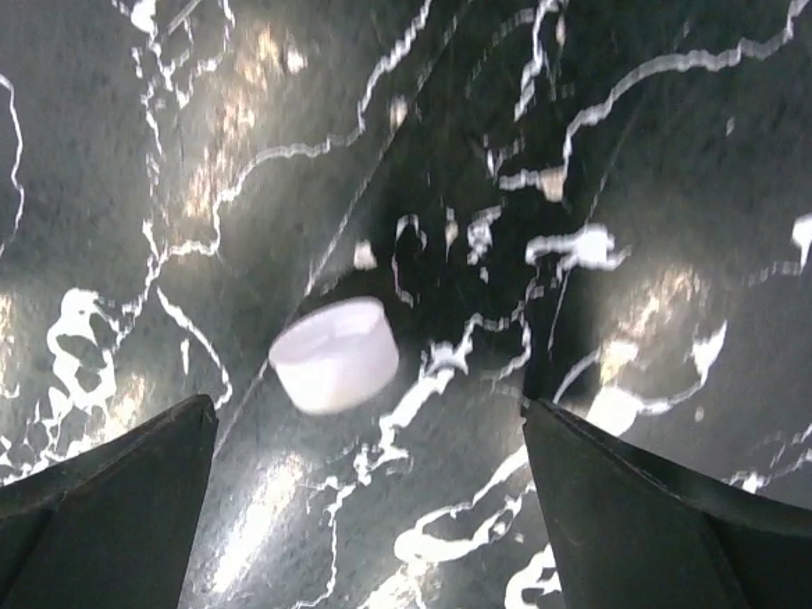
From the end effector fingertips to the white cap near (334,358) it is 2.7 cm.
